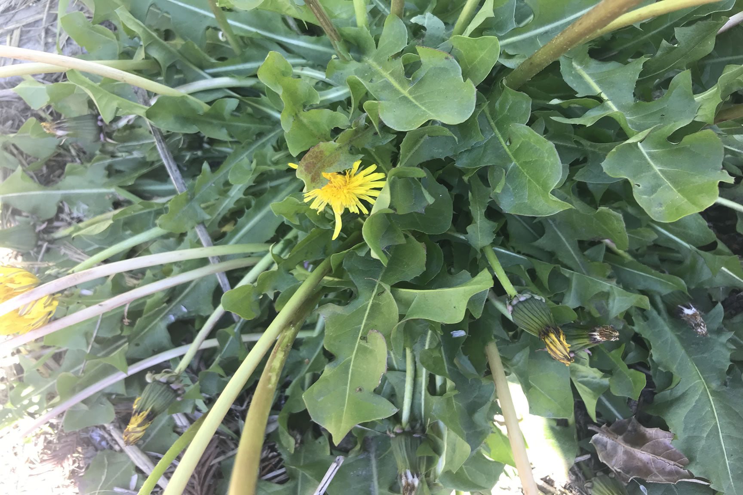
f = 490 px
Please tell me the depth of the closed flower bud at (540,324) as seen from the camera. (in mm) ~177 millimeters
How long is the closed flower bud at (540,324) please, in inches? ~1.2 inches
